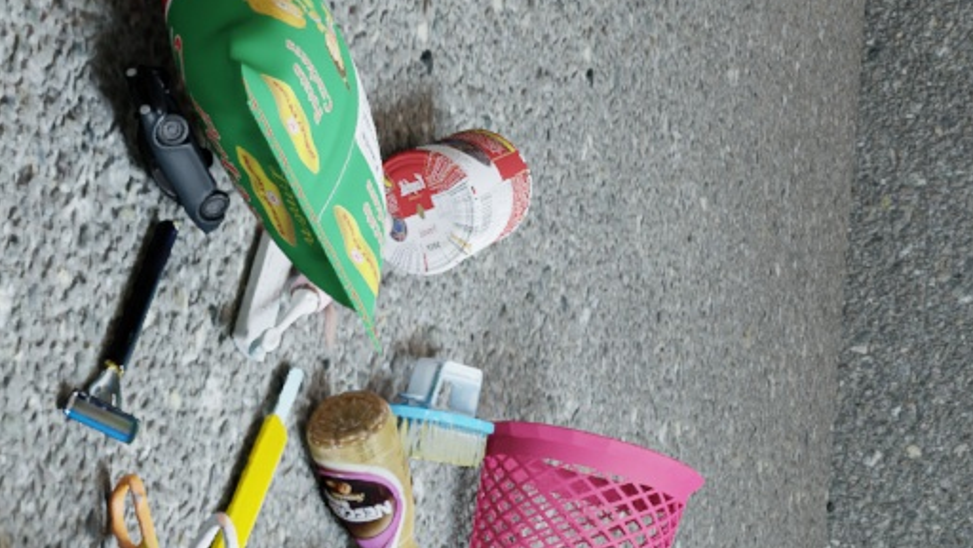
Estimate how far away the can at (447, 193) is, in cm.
124.9
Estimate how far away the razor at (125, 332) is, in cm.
95.0
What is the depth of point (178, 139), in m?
0.940
